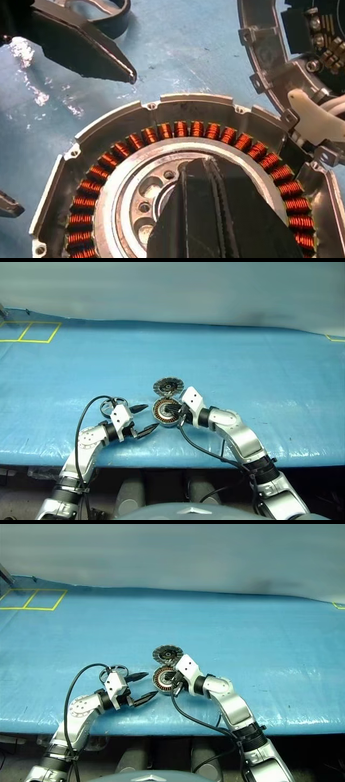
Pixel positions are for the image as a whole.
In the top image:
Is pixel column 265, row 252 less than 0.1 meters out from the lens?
Yes.

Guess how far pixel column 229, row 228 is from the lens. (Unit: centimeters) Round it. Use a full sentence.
Pixel column 229, row 228 is at a depth of 7 centimeters.

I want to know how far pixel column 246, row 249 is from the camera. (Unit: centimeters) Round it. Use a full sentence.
The estimated depth of pixel column 246, row 249 from the camera is 6 centimeters.

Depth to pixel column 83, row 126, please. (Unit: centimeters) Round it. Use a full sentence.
Seen from the camera, pixel column 83, row 126 lies at a depth of 17 centimeters.

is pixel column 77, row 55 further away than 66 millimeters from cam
Yes.

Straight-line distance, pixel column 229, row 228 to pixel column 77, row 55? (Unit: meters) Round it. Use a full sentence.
Pixel column 77, row 55 lies at a distance from pixel column 229, row 228 of about 0.11 meters.

